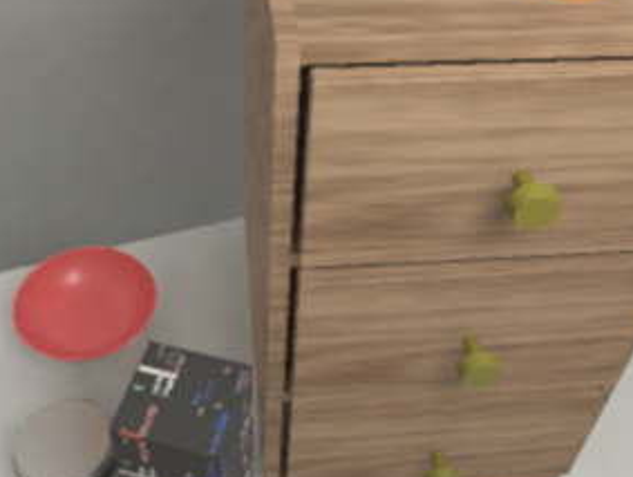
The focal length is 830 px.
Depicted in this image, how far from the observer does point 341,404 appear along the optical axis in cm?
60.8

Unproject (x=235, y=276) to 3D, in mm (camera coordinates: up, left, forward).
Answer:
(-38, 83, 866)

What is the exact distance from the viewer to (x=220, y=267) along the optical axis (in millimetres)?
873

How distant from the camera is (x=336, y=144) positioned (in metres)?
0.411

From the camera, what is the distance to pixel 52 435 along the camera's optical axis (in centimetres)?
69.8

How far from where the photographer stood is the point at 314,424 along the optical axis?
609 mm

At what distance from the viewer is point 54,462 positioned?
2.241ft

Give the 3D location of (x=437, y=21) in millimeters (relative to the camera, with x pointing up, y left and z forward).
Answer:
(105, -58, 397)

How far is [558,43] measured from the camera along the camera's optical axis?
395 mm

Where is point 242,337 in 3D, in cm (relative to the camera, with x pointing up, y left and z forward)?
(-9.4, 7.2, 81.7)

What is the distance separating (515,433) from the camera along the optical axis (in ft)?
2.140

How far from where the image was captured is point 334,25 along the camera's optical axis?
15.36 inches

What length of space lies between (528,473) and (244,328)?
0.290m
